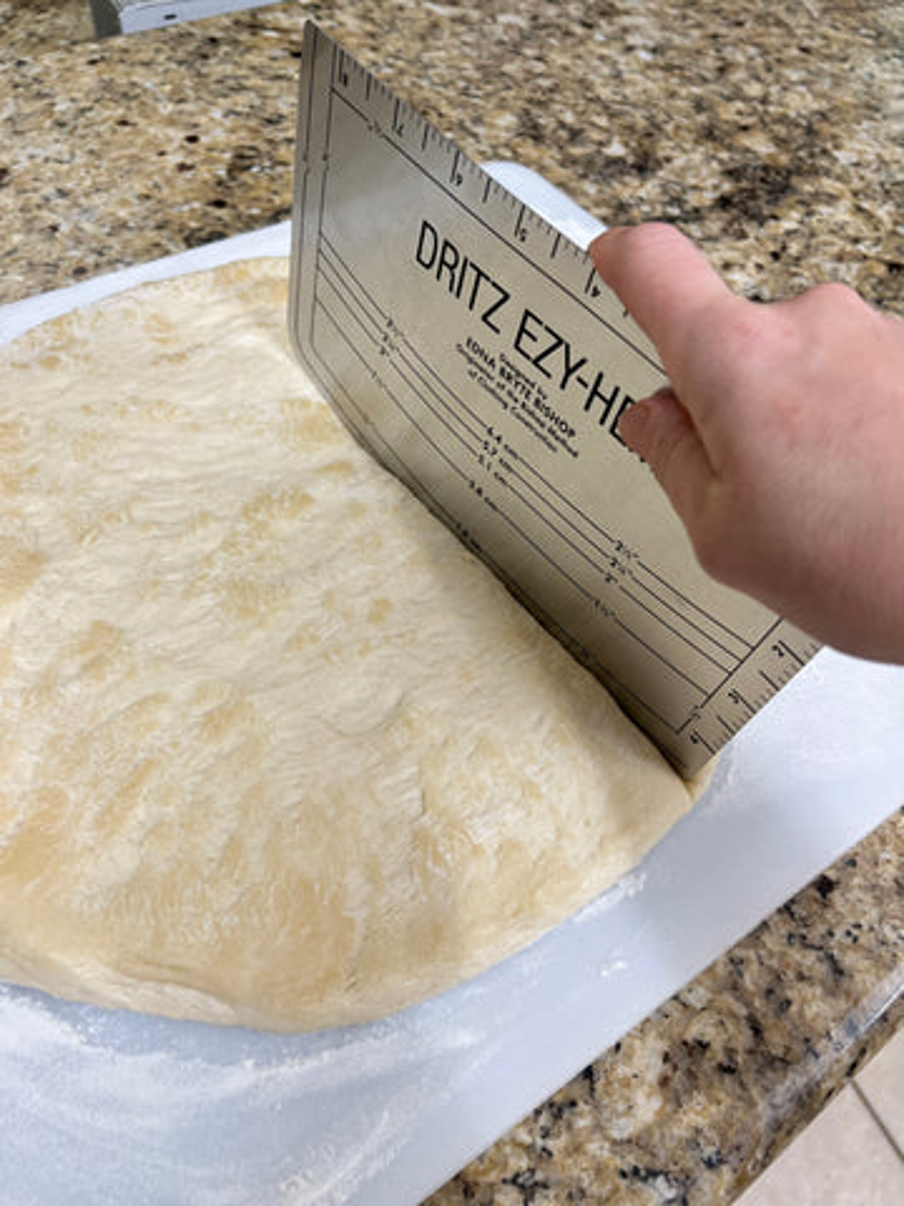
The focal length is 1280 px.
How long is the metal ruler physically in inches? 8.7 inches
Please report the distance between the lens and the metal ruler. I need it in inches. 13.5 inches
